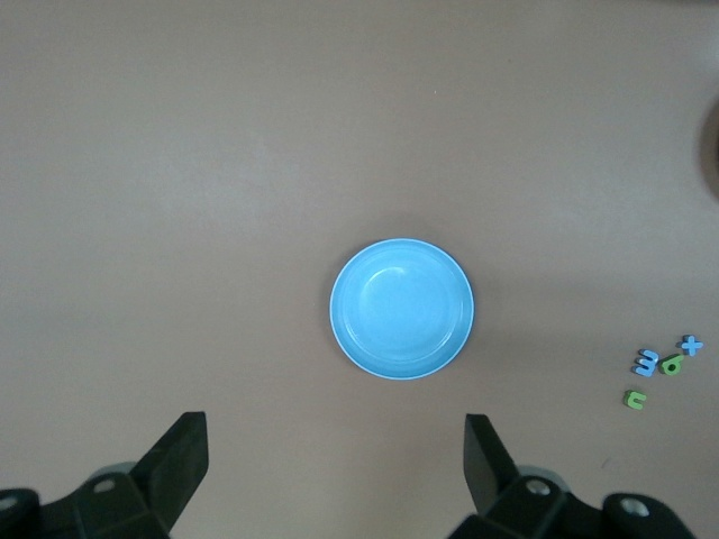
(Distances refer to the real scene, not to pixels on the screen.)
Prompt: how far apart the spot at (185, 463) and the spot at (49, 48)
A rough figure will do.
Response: 72 cm

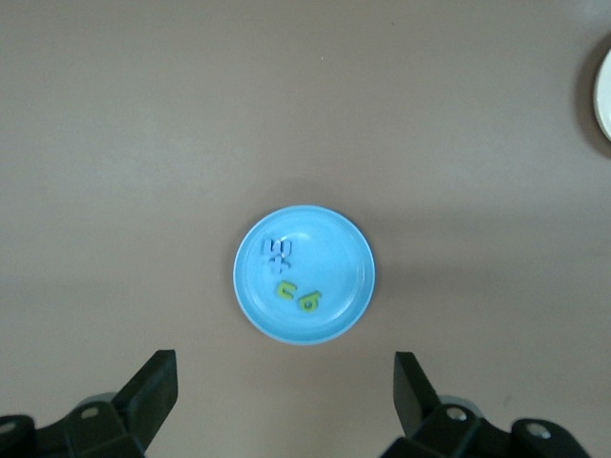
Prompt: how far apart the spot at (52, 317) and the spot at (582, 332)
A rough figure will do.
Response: 81 cm

